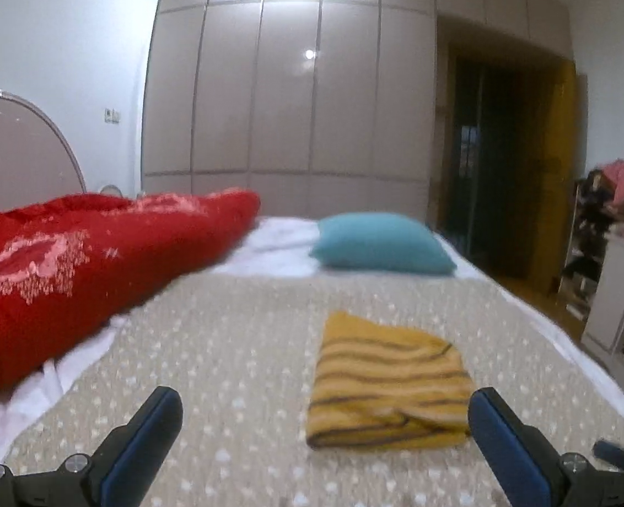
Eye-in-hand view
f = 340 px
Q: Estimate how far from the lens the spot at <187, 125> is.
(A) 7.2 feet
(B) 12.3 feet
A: A
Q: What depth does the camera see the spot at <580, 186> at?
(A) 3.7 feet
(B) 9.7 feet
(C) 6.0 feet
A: C
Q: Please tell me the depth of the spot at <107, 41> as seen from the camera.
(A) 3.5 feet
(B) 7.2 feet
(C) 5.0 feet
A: C
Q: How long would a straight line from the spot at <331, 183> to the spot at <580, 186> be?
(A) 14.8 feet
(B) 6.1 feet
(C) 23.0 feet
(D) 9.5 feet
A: B
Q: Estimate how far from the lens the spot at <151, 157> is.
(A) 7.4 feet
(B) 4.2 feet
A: A
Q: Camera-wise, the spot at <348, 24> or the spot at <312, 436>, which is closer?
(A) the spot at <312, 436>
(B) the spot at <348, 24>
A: A
